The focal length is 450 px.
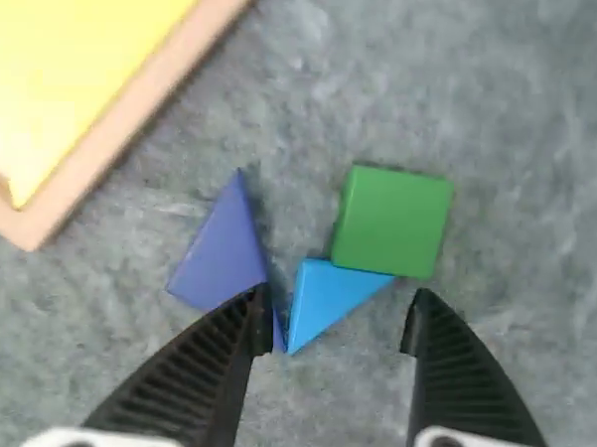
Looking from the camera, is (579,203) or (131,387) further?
(579,203)

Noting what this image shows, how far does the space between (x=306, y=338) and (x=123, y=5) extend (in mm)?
124

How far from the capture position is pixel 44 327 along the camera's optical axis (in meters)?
0.165

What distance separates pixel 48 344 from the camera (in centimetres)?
16.6

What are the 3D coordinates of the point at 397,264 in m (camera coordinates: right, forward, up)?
(0.036, 0.164, -0.015)

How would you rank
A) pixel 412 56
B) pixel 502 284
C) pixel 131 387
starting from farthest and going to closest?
pixel 502 284 → pixel 412 56 → pixel 131 387

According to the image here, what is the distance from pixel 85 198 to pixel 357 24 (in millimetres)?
110

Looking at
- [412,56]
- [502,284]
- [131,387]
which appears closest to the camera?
[131,387]

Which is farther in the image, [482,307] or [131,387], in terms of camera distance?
[482,307]

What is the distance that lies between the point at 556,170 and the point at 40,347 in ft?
0.669

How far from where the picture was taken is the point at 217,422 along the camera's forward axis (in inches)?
3.35

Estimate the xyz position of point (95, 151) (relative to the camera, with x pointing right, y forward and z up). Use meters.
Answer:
(-0.064, 0.143, 0.023)

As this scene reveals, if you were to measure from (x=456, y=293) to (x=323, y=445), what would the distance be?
0.272ft

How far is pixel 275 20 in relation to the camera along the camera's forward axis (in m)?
0.149

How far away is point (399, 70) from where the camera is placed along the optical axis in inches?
6.20

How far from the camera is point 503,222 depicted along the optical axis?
175 millimetres

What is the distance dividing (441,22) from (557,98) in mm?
53

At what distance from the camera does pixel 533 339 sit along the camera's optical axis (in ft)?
0.616

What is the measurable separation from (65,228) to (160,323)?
4.8cm

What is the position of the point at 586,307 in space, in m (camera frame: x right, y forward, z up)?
(0.118, 0.187, -0.034)

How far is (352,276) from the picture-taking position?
16.4 centimetres

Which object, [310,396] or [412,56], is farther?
[310,396]

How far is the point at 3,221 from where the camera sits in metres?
0.145
